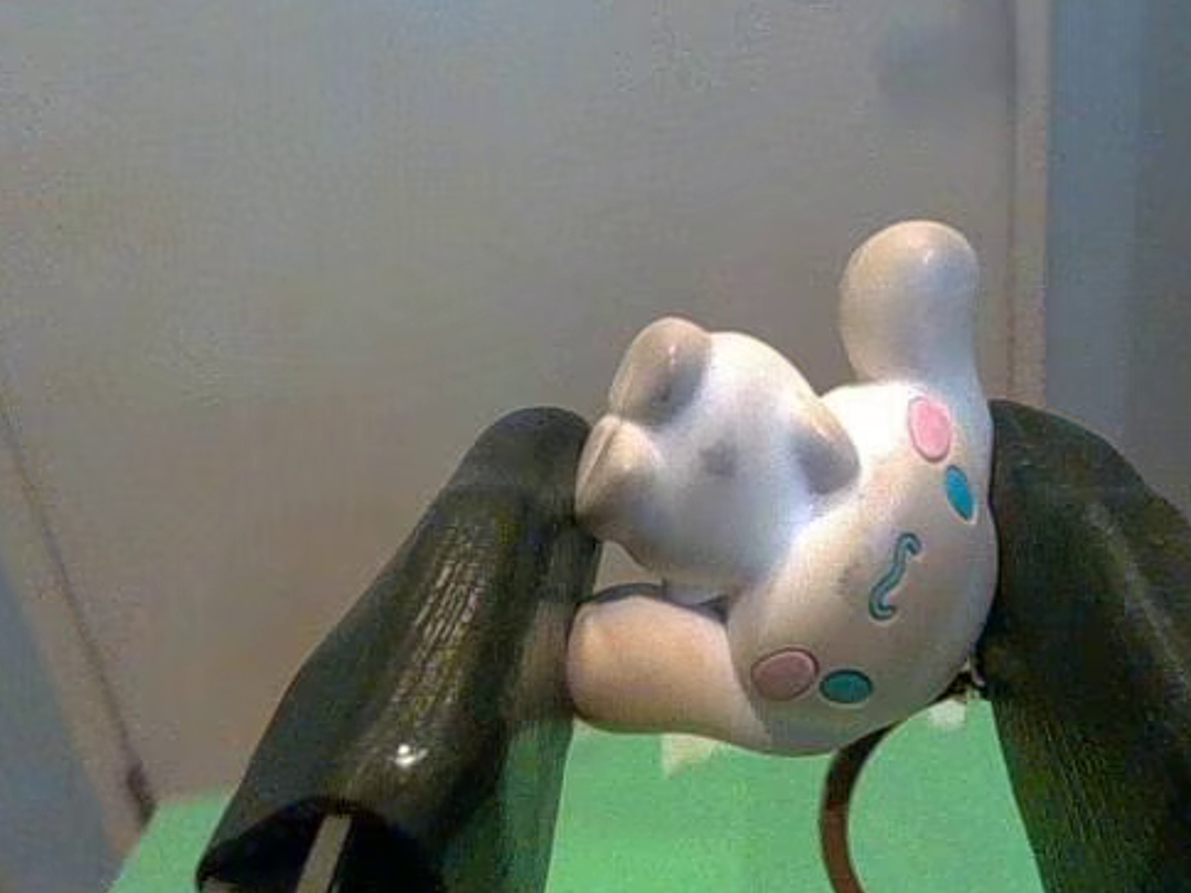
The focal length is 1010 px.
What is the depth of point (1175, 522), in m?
0.074
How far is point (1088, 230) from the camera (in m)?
0.951
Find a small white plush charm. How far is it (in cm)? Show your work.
Location: (815, 527)
Edges: (579, 487), (985, 487)
Size in the image = 985 - 579 = 406 px
True size ≈ 3.4 cm
Depth = focal length * true size / size in the image = 1010 * 3.4 / 406 = 8.5 cm
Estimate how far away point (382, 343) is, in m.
0.827
